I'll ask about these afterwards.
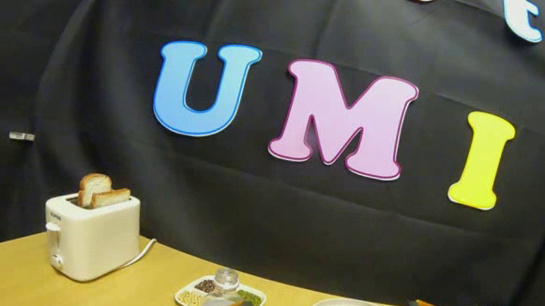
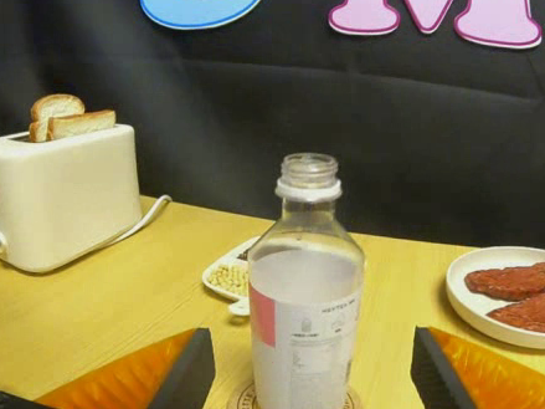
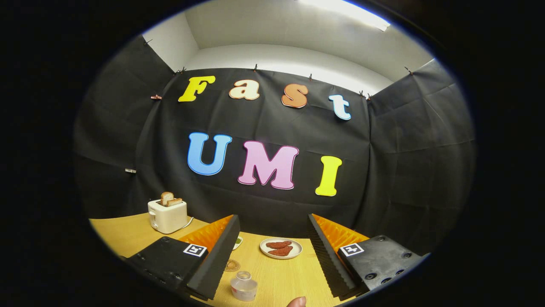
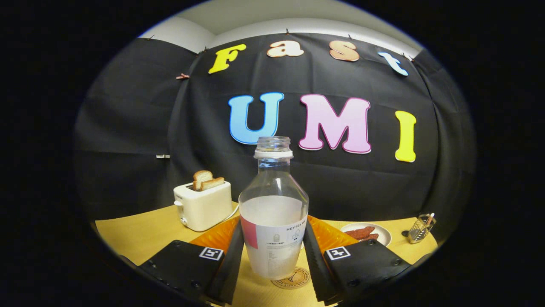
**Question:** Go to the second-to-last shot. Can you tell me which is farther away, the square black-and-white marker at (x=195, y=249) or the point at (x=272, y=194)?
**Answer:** the point at (x=272, y=194)

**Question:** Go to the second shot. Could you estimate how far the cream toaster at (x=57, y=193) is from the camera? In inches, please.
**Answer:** 17.1 in

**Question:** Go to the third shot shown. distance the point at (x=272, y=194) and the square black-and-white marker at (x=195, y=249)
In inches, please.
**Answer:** 30.5 in

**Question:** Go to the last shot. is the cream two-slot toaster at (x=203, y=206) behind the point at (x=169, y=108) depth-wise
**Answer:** no

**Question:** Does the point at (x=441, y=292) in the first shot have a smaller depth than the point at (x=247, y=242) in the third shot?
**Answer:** no

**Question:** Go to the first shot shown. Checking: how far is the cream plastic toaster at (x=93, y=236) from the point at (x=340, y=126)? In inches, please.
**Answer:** 25.1 in

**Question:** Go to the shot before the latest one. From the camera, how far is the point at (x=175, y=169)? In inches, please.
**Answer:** 32.2 in

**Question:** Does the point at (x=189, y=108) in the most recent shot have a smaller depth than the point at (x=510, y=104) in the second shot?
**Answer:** no

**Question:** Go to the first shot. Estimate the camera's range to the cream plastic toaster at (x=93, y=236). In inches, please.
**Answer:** 20.2 in

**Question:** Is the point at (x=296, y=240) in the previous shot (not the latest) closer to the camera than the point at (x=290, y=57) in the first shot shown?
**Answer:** yes

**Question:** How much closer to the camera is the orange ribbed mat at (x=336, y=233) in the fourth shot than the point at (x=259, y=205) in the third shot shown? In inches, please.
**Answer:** 27.6 in

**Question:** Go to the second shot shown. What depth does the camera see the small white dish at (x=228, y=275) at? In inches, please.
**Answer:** 16.0 in

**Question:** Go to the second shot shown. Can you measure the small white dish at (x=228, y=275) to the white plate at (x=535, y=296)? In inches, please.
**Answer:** 12.1 in

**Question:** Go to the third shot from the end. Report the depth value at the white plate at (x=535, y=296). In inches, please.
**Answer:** 12.9 in

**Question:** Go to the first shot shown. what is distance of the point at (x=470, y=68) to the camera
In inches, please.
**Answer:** 27.1 in

